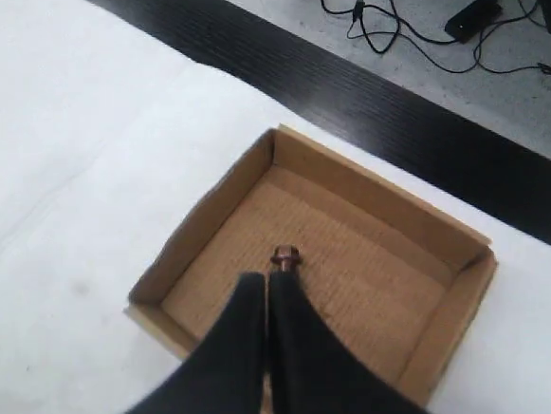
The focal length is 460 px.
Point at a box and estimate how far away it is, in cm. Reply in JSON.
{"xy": [218, 208], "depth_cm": 30.4}
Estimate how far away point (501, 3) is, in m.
1.403
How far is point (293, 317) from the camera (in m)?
0.092
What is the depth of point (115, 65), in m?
0.383
